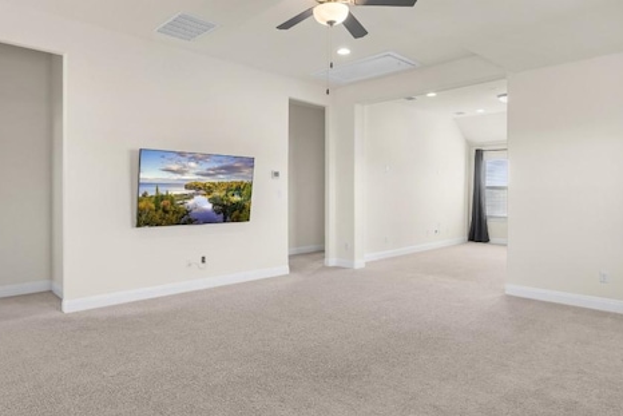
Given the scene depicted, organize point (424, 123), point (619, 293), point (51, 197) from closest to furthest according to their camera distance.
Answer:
point (619, 293) < point (51, 197) < point (424, 123)

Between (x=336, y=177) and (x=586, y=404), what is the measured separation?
5404mm

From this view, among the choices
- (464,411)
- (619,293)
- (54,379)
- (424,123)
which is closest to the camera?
(464,411)

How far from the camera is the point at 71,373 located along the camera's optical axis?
3149 millimetres

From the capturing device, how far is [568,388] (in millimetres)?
2854

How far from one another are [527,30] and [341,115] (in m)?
3.57

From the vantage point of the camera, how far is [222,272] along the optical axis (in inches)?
236

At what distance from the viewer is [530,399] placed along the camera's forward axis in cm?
271

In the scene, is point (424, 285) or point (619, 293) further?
point (424, 285)

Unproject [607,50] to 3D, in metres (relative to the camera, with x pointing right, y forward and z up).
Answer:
(3.23, 4.51, 1.72)

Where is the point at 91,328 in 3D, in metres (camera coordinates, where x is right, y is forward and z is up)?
(-2.12, 4.17, -1.16)

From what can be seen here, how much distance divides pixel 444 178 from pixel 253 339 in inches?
298

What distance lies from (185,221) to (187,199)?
10.8 inches

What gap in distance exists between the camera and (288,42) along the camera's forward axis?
5.08 m

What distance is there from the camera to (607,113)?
4.67m

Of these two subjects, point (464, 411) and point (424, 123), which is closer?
point (464, 411)

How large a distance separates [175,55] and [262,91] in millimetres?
1404

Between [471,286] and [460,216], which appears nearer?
[471,286]

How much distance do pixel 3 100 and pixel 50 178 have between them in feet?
3.56

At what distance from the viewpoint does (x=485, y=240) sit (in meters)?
10.6

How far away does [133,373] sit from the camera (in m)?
3.15

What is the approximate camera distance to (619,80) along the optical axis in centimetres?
456

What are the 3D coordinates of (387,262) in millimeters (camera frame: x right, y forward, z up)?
(1423, 7920, -1024)
